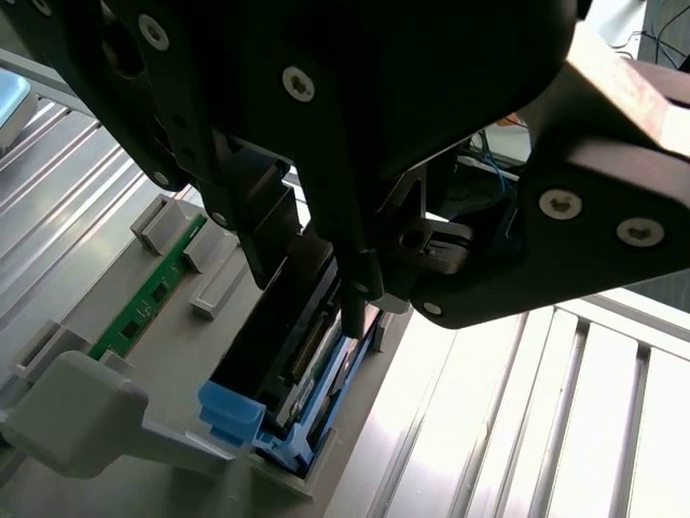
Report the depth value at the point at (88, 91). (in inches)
3.7 in
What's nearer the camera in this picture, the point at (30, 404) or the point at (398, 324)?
the point at (30, 404)
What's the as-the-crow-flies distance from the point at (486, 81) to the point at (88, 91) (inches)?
3.4 in
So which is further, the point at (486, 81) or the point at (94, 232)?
the point at (94, 232)
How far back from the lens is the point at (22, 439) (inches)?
4.6 in
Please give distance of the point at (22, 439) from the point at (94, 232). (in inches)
9.5 in
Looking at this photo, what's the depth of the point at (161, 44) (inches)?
2.7 in
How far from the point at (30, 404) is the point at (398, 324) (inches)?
8.1 in
